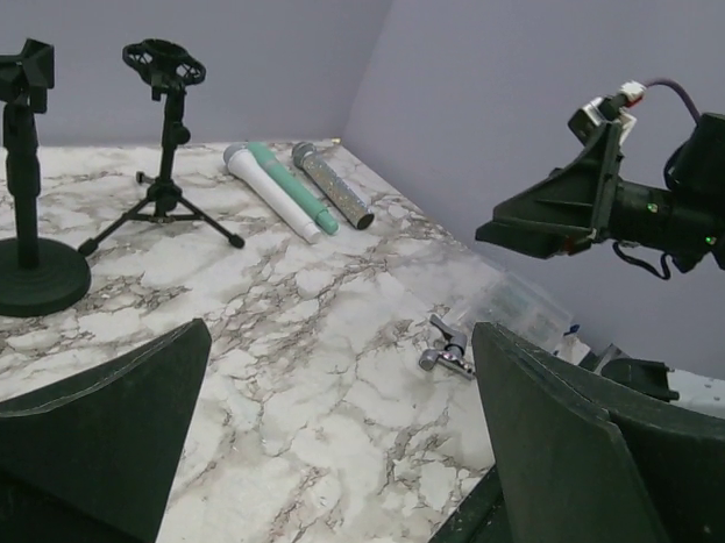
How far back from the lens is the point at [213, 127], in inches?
33.1 in
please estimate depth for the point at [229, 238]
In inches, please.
24.8 in
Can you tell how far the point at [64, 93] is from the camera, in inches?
25.0 in
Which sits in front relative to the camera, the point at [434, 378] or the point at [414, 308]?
The point at [434, 378]
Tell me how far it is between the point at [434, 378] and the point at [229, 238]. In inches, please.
13.2 in
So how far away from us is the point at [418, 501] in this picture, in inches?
17.6 in
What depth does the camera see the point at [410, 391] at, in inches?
22.0 in
